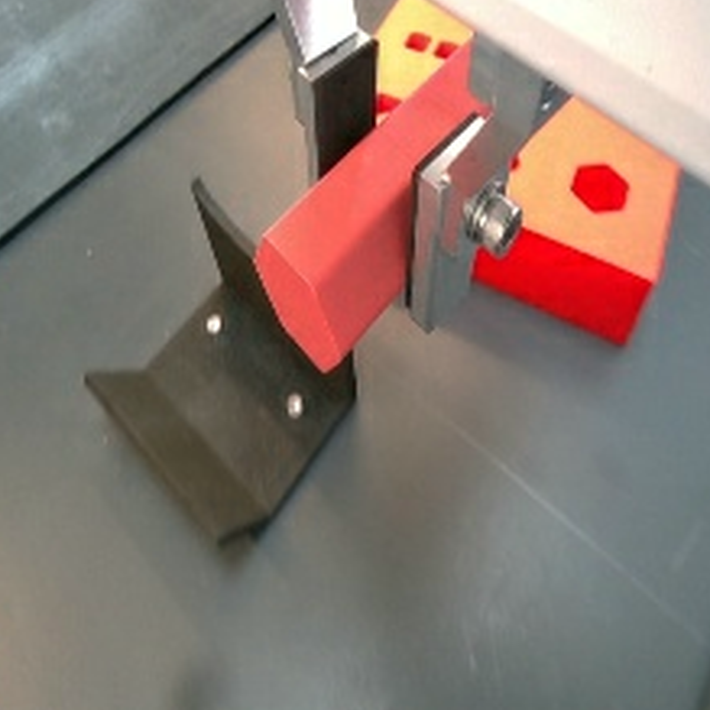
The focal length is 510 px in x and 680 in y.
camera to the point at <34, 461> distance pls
318 millimetres
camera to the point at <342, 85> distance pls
131 millimetres
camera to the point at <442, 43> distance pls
387 millimetres
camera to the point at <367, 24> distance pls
493 millimetres
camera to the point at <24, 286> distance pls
382 millimetres
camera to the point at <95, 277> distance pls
380 millimetres
